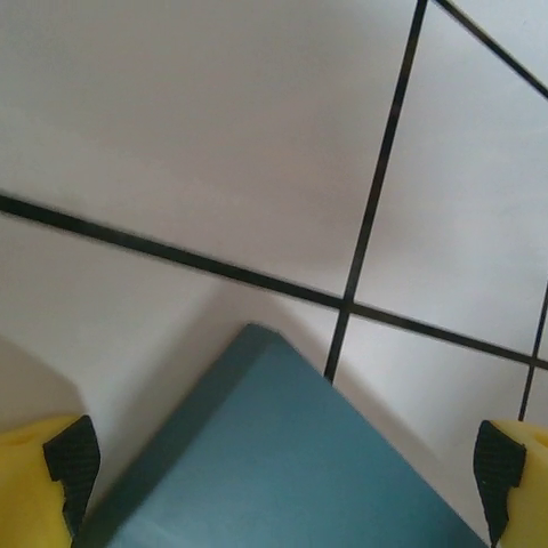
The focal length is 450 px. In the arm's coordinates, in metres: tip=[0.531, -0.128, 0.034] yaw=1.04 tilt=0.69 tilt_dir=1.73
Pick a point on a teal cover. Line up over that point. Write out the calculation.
Teal cover: at (264, 461)
Going straight down, the gripper lands at: (268, 430)
Gap right in the image ≈ -0.001 m
Gap up in the image ≈ -0.006 m
Image right, in the arm's axes = (cos(yaw), sin(yaw)) = (cos(1.04), sin(1.04)) = (0.506, 0.862)
Image up, in the arm's axes = (-sin(yaw), cos(yaw)) = (-0.862, 0.506)
Move = gap right × image right + gap up × image up = -0.001 × (0.506, 0.862) + (-0.006) × (-0.862, 0.506) = (0.005, -0.004) m
Target = tip + move = (0.531, -0.128) + (0.005, -0.004) = (0.536, -0.132) m
Length of the move = √(0.005² + (-0.004)²) = 0.006 m
Lined up before the move (within 0.02 m)? 0.006 < 0.02, so yes
